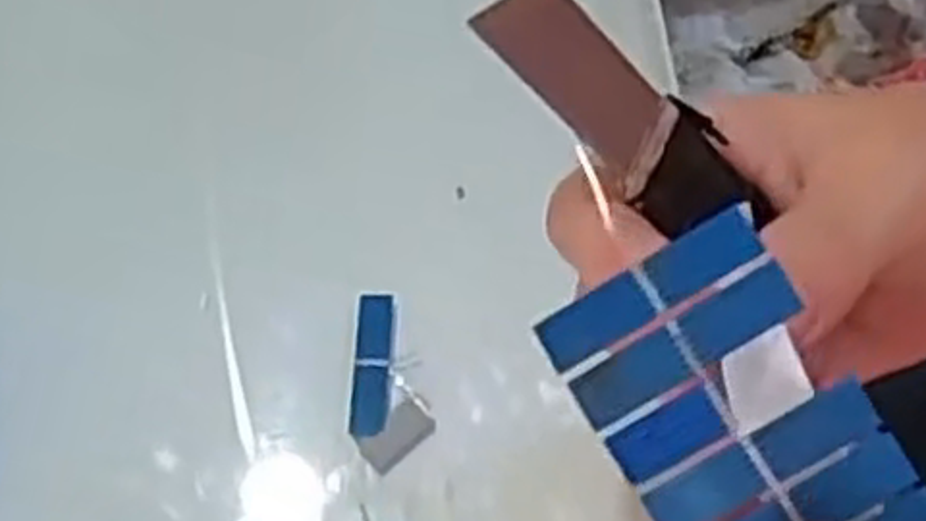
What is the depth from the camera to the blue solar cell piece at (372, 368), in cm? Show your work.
Opposite edges: (379, 293), (367, 440)
Actual size parallel to the image plane: about 3.9 cm
Apparent size = sqrt((379 - 367)^2 + (440 - 293)^2) = 147 px
Focal length: about 1360 px
Depth = focal length * actual size / apparent size = 1360 * 3.9 / 147 = 36.1 cm
